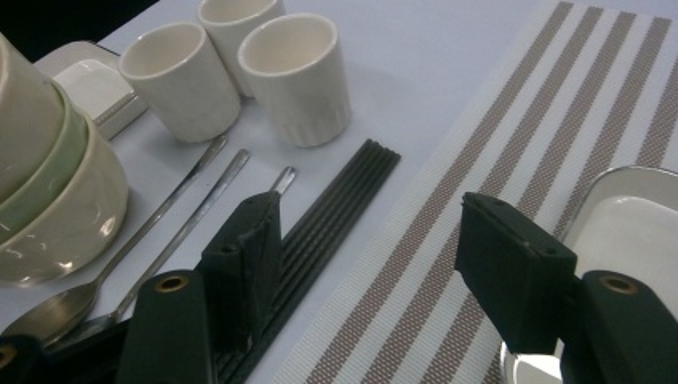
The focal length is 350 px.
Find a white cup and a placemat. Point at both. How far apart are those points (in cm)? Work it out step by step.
White cup: at (173, 71), depth ~ 21.9 cm
Placemat: at (571, 116), depth ~ 23.1 cm
Difference in the image plane ~ 26.2 cm
Depth difference = 23.1 - 21.9 = 1.2 cm
Total distance = sqrt(difference in the image plane**2 + depth difference**2) = sqrt(26.2**2 + 1.2**2) = 26.2 cm
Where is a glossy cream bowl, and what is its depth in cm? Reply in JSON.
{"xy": [71, 232], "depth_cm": 19.3}
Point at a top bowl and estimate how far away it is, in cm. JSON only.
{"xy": [31, 106], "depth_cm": 16.4}
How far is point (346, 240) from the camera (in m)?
0.208
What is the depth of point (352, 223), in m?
0.213
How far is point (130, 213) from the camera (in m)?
0.249
